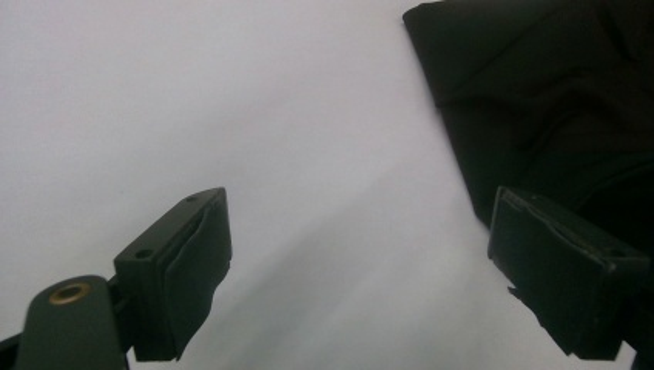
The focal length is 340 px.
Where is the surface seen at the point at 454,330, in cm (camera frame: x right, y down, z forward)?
(5.0, 5.7, 13.1)

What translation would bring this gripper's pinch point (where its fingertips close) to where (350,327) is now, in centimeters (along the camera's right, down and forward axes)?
(-0.1, 4.7, 1.4)

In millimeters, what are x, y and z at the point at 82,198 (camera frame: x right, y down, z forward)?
(-104, 5, 141)

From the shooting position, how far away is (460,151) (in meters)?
0.174

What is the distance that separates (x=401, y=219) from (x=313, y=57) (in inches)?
4.41

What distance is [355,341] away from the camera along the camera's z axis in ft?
0.410

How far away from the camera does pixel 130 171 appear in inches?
5.90

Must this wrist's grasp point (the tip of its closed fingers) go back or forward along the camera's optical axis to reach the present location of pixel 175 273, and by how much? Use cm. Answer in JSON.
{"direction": "back", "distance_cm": 4.7}

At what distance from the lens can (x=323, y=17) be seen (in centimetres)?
22.1

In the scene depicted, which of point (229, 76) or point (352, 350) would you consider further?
point (229, 76)

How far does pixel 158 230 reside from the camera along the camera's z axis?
7.2 cm

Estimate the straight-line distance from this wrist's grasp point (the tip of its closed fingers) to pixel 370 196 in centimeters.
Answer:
4.5

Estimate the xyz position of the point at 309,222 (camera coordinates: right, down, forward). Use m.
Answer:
(-0.008, 0.016, 0.147)

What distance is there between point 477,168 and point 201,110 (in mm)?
144

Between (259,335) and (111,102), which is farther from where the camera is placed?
(111,102)

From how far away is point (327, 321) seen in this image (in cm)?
12.7

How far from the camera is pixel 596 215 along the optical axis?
0.560 ft

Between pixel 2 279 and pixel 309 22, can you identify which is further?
pixel 309 22

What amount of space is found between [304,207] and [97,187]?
0.090 m

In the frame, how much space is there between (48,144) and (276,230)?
0.372ft

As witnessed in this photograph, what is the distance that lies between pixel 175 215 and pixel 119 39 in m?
0.167

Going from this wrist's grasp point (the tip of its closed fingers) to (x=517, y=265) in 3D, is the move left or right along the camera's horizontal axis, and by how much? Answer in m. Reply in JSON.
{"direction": "right", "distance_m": 0.039}

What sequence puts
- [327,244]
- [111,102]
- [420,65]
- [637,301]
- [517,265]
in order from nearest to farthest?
[637,301] < [517,265] < [327,244] < [111,102] < [420,65]

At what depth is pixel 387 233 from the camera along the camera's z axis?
0.148m

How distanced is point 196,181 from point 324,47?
0.380 feet

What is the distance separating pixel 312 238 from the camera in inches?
5.66

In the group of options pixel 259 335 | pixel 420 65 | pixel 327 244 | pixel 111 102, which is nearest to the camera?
pixel 259 335
